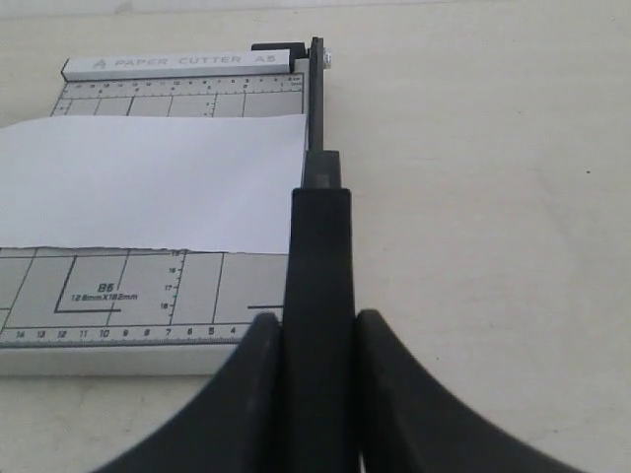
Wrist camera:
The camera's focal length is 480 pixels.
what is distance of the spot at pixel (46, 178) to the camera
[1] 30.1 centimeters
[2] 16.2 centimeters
[1]
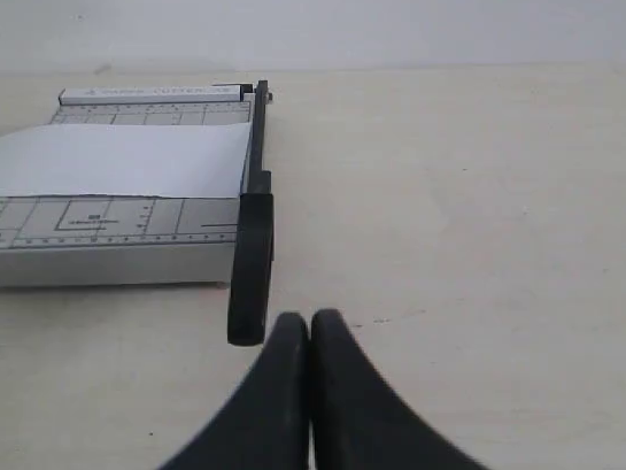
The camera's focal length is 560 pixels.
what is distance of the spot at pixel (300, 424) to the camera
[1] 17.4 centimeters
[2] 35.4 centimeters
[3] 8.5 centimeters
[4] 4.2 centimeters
[3]
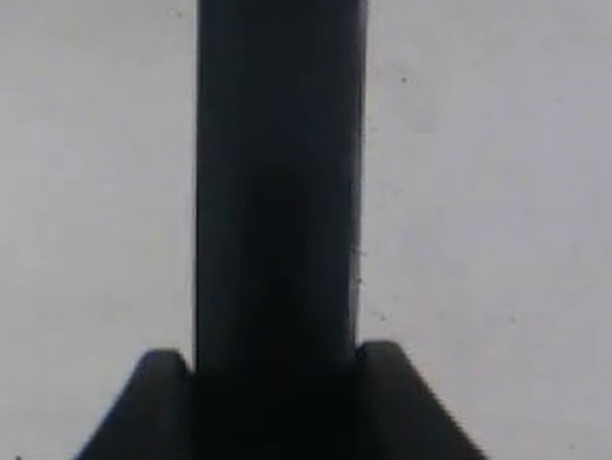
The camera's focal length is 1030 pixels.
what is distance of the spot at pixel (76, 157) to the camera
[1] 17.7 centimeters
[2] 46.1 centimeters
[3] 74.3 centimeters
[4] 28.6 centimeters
[1]
